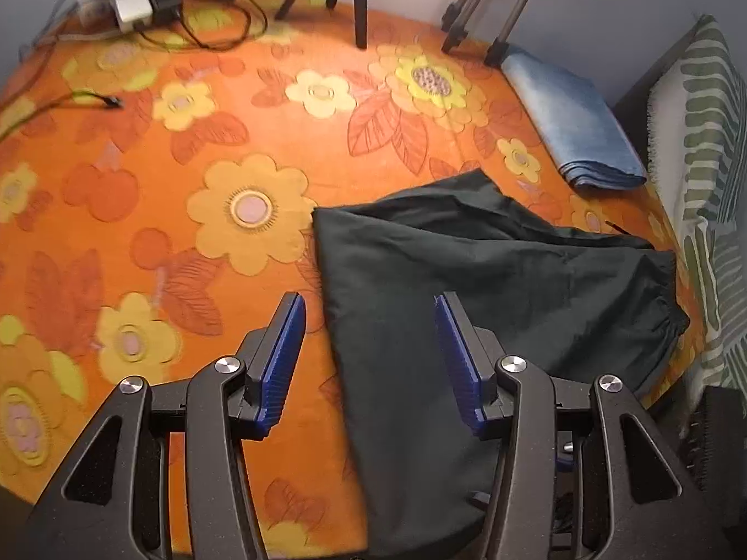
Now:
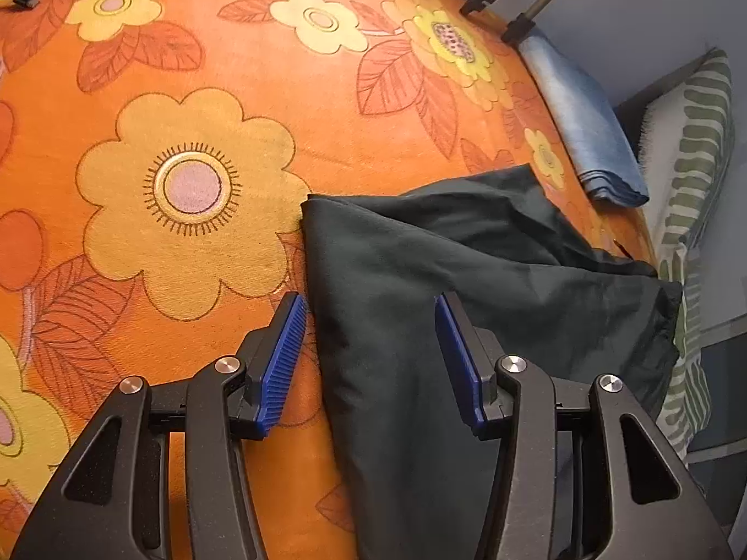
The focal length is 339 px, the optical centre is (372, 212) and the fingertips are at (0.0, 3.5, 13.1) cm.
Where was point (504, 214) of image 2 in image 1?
[453, 206]
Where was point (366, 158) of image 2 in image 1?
[354, 182]
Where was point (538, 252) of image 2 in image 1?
[490, 231]
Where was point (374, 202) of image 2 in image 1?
[356, 207]
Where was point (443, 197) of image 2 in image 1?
[401, 199]
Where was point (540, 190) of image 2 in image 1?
[492, 186]
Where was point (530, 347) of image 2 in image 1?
[477, 298]
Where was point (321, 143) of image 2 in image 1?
[324, 177]
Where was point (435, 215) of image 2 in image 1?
[394, 212]
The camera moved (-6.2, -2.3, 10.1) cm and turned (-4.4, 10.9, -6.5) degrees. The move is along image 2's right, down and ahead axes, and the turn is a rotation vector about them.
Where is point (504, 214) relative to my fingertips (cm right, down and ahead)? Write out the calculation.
Match in image 1: (453, 206)
Lens distortion: small
With the camera's turn undone = (453, 206) rotated by (4.4, -10.9, 6.5) degrees = (389, 186)
Shift in x = 389 - 504 = -115 px
Pixels from centre = 389 - 372 = 17 px
Depth = (focal length · move right - pixels from centre · move ahead) / shift = (339 · (-6.2) - 17 · 10.1) / (-115) = (-2101.8 - 171.7) / (-115) = -2273.5 / (-115) = 19.8 cm
Right of the camera ≈ 8.1 cm
Down from the camera ≈ 0.1 cm
From the fingertips = (right, down, depth) - fingertips = (8.1, 0.1, 19.8) - (0.0, 3.5, 13.1) = (8.1, -3.4, 6.7) cm
Between the fingers? no
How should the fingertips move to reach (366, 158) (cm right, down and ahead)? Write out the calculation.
Match in image 1: (354, 182)
Lens distortion: small
With the camera's turn undone = (354, 182) rotated by (4.4, -10.9, 6.5) degrees = (293, 149)
Shift in x = 293 - 366 = -73 px
Pixels from centre = 293 - 372 = -79 px
Depth = (focal length · move right - pixels from centre · move ahead) / shift = (339 · (-6.2) - (-79) · 10.1) / (-73) = (-2101.8 - (-797.9)) / (-73) = -1303.9 / (-73) = 17.9 cm
Right of the camera = (x - centre x) · depth / focal length = (366 - 372) · 17.9 / 339 = -0.3 cm
Down from the camera = (y - centre y) · depth / focal length = (158 - 212) · 17.9 / 339 = -2.9 cm
From the fingertips = (right, down, depth) - fingertips = (-0.3, -2.9, 17.9) - (0.0, 3.5, 13.1) = (-0.3, -6.4, 4.8) cm
Between the fingers? no
